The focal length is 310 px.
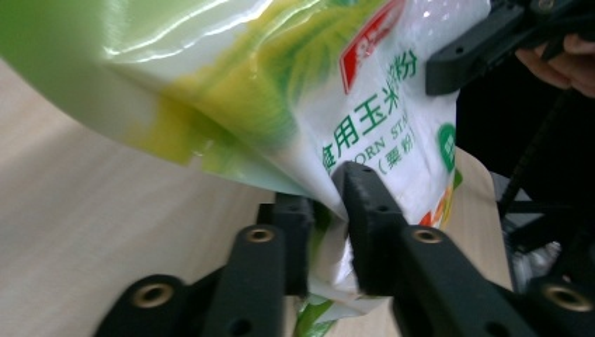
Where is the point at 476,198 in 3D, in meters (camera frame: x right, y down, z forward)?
(0.173, 0.029, 0.293)

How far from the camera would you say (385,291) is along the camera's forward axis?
77mm

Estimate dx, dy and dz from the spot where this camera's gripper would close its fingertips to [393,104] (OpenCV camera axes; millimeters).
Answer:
(28, -32, 4)

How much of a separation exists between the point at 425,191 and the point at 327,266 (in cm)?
6.3

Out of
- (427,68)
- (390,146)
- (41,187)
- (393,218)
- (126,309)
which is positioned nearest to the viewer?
(126,309)

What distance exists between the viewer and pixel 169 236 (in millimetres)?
164

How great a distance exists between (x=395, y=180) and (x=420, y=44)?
0.056 metres

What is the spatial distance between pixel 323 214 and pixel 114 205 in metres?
0.127

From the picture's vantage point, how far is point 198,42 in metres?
0.062

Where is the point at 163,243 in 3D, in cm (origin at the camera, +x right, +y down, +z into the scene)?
(-7.1, 4.0, 16.0)

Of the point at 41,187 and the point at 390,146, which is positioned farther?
the point at 41,187

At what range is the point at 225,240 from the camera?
6.85 inches

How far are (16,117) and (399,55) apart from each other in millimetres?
206

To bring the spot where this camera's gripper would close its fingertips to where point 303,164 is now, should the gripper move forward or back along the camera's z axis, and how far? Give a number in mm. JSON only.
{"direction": "back", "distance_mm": 35}

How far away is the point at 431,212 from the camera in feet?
0.449

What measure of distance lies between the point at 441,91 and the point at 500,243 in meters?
0.206

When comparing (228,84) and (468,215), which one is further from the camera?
(468,215)

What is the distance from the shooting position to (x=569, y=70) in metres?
0.181

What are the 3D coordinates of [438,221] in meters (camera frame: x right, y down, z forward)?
(0.065, 0.024, 0.141)

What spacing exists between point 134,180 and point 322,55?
0.472 ft

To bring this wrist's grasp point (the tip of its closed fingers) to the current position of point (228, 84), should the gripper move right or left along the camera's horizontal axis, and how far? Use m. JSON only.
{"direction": "left", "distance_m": 0.024}

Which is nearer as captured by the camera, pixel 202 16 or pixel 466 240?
pixel 202 16

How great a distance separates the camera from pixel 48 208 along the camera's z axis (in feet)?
0.491

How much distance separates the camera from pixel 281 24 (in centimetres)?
7.0

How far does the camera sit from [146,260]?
15.2cm

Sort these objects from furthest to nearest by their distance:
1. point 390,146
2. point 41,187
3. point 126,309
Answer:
point 41,187 > point 390,146 > point 126,309

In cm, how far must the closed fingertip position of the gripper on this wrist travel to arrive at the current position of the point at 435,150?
6.2
